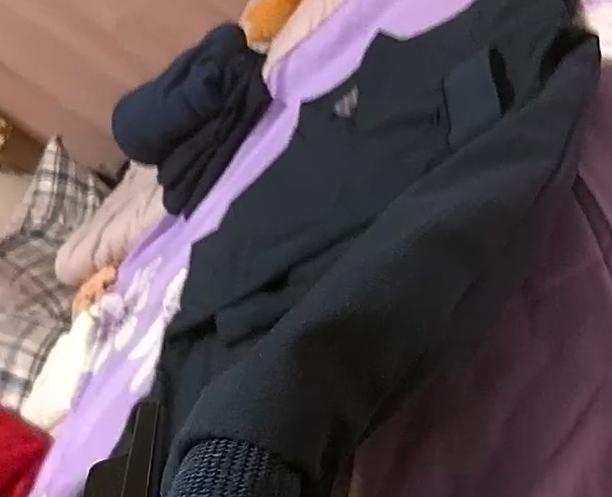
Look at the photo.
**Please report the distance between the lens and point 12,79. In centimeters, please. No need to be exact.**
158 centimeters

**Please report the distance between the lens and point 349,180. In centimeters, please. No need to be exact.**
45 centimeters

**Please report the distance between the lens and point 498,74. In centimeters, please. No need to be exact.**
34 centimeters

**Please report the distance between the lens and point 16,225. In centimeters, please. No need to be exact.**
132 centimeters

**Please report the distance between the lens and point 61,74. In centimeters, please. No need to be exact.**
158 centimeters

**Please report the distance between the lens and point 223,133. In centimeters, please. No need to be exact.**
84 centimeters

